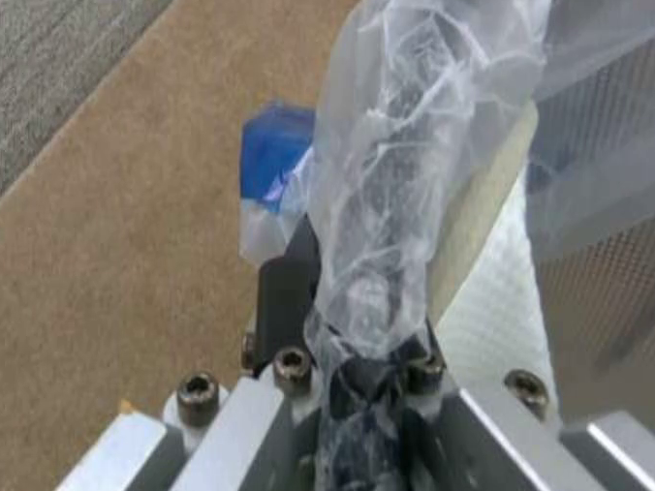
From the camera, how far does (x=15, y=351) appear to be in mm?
421

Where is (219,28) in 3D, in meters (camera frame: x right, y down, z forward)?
(-0.157, -0.237, 0.678)

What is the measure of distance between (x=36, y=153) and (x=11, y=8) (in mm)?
188

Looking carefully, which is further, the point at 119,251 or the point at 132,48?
the point at 132,48

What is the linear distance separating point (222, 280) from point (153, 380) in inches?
4.39

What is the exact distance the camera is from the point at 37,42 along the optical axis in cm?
57.3

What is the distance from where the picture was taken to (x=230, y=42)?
2.210 ft

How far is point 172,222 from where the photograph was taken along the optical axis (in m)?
0.529

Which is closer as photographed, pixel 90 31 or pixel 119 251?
pixel 119 251

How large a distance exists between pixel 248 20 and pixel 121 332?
0.412 metres

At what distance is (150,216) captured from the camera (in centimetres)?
52.3

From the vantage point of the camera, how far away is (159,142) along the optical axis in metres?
0.566

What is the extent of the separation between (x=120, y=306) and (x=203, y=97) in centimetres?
25.0

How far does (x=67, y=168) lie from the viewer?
0.514 metres

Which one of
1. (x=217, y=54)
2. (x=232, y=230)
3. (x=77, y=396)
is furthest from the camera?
(x=217, y=54)

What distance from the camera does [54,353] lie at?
432 millimetres

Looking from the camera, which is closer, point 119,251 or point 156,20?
point 119,251

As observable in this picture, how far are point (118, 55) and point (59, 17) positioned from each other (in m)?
0.090

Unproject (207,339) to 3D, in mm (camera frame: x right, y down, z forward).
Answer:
(-126, 74, 486)

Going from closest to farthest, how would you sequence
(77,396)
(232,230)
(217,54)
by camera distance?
(77,396) < (232,230) < (217,54)

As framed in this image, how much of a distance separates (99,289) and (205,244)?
0.120m

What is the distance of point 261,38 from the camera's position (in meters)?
0.696

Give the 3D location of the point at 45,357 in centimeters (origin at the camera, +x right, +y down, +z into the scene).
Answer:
(-27.1, 8.1, 42.7)
